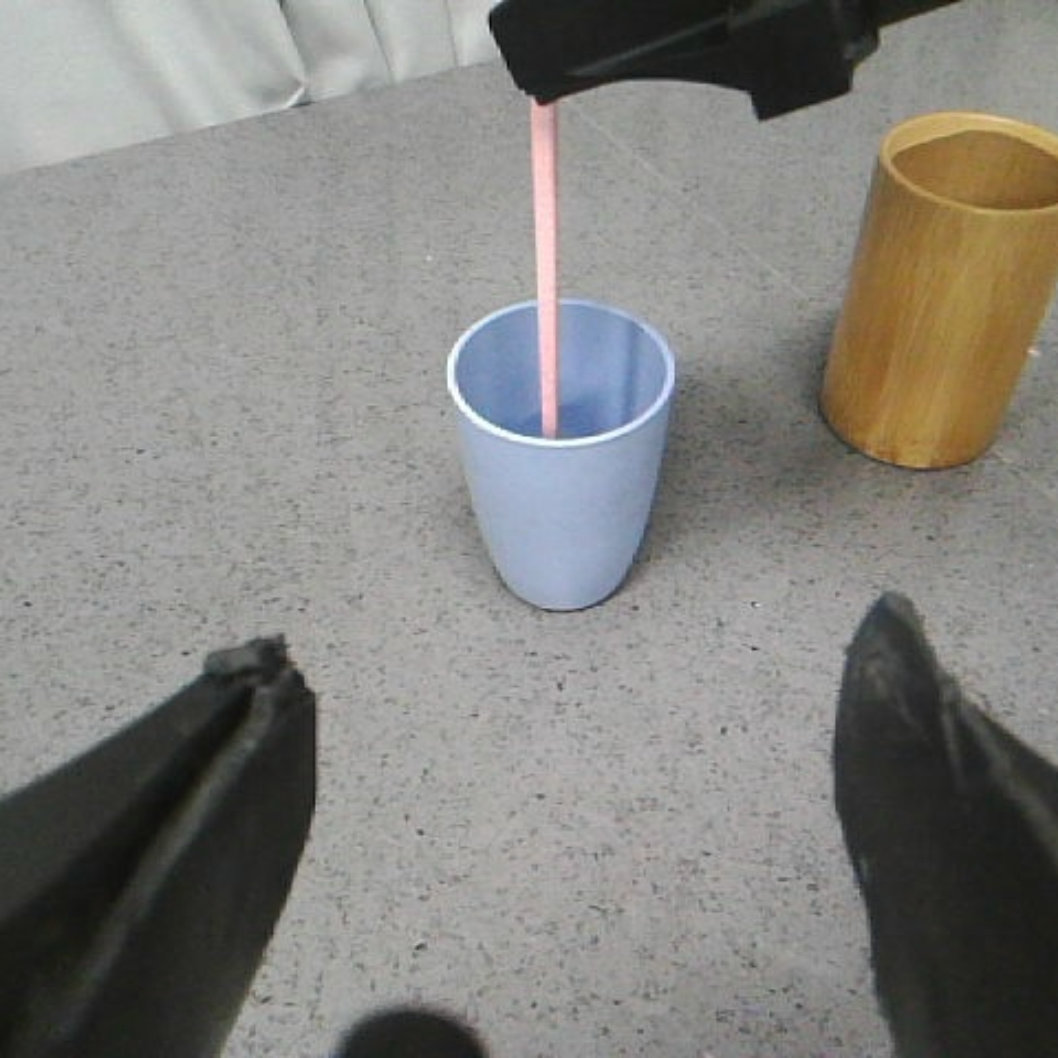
[request] If the blue cup @ (x=560, y=505) and the bamboo cup @ (x=997, y=192) were accidentally swapped, on which side of the blue cup @ (x=560, y=505) would the bamboo cup @ (x=997, y=192) then be, left or right?
[reply] Left.
[request] If the blue cup @ (x=560, y=505) were pushed toward the left edge of the photo, would it get horizontally farther from the bamboo cup @ (x=997, y=192)?
[reply] Yes.
